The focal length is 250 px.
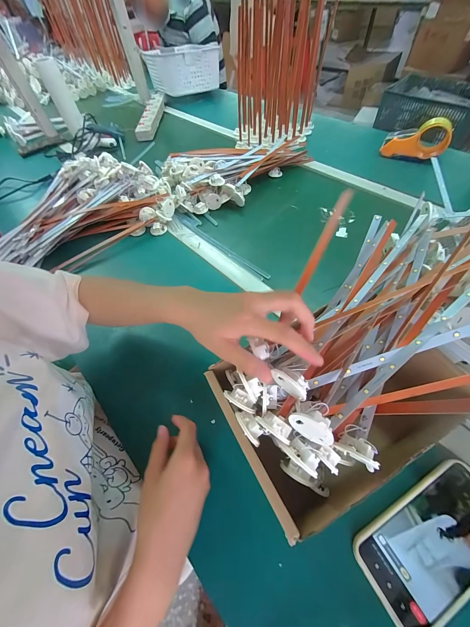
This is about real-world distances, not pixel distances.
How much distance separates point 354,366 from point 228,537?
23.6 cm

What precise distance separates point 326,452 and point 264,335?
0.409 feet

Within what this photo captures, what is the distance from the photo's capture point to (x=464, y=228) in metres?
0.34

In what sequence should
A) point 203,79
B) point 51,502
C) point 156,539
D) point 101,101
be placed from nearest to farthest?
point 51,502 → point 156,539 → point 203,79 → point 101,101

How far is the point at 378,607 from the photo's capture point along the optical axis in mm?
227

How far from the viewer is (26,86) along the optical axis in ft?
2.76

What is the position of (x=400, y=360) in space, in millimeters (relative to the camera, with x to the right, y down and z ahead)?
(155, 45, 231)

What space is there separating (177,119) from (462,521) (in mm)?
1333

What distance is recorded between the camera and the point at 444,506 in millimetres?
266

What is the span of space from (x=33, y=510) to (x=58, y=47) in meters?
2.46

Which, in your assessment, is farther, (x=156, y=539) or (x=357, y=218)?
(x=357, y=218)

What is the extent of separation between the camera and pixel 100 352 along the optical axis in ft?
1.34

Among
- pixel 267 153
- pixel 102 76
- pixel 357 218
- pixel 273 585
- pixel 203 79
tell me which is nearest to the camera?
pixel 273 585

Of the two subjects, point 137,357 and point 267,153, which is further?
point 267,153

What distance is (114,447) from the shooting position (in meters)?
0.35

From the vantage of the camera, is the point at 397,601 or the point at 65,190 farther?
the point at 65,190

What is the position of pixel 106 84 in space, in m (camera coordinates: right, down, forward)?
(-0.654, -1.167, 1.253)

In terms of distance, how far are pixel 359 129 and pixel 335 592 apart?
42.93 inches

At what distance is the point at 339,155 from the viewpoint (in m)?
0.76

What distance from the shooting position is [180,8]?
1.22 metres

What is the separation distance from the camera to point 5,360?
0.23 metres

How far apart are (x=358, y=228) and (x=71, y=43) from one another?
230.1cm

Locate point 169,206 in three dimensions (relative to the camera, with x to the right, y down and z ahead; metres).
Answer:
(-0.155, -0.253, 0.581)
